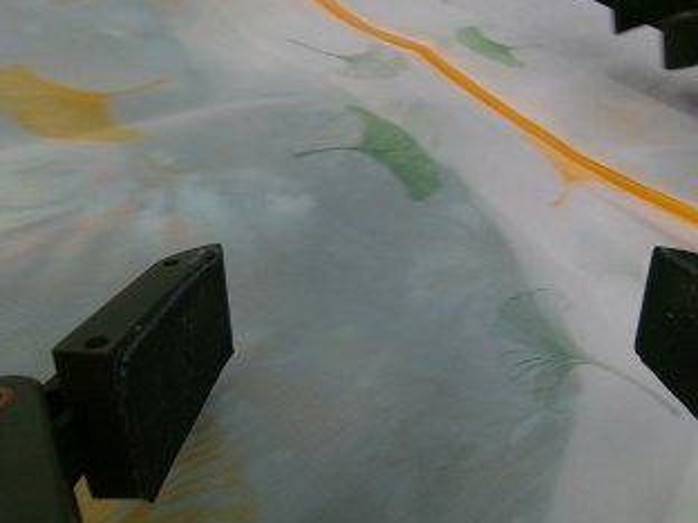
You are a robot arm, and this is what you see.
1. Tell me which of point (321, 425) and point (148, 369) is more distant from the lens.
Point (321, 425) is further.
